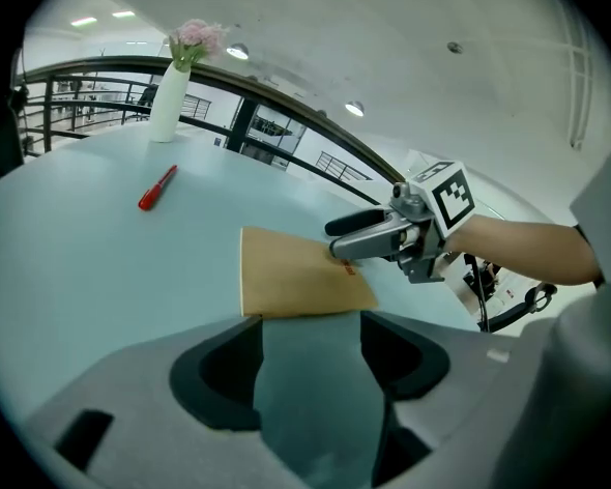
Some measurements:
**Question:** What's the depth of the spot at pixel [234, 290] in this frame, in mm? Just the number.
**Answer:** 136

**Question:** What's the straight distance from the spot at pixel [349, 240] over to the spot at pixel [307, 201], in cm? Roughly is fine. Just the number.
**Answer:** 27

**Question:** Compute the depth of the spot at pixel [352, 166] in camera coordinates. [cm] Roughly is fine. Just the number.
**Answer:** 514

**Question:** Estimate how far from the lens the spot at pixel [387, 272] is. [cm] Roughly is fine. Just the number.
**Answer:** 31

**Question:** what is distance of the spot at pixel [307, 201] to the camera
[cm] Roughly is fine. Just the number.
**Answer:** 41

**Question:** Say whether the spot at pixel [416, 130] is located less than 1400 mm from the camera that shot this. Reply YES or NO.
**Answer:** NO.

